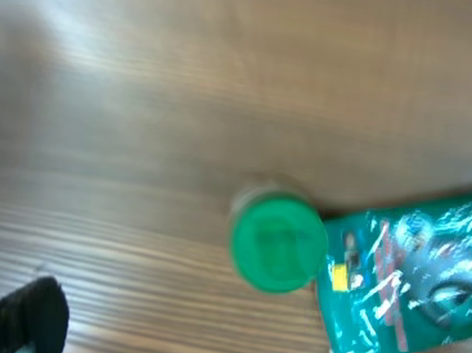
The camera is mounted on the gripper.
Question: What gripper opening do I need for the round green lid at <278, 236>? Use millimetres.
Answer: Approx. 67 millimetres

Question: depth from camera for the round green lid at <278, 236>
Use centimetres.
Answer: Approx. 29.2 centimetres

